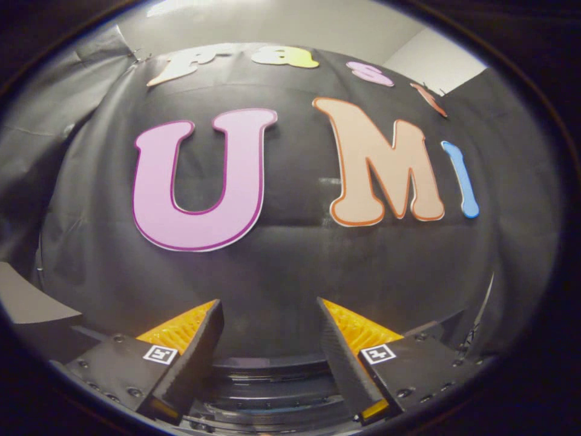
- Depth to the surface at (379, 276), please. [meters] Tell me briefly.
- The depth of the surface at (379, 276) is 0.330 meters.
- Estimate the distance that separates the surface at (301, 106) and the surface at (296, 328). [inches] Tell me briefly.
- The 3D distance between the surface at (301, 106) and the surface at (296, 328) comes to 20.0 inches.
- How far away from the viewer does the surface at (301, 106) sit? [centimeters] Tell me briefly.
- The surface at (301, 106) lies at roughly 37.1 centimeters from the camera.
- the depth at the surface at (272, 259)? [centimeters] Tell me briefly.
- The estimated depth of the surface at (272, 259) from the camera is 31.2 centimeters.
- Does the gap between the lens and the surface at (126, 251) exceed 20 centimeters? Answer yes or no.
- Yes
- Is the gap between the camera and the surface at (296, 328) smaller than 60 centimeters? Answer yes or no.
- Yes
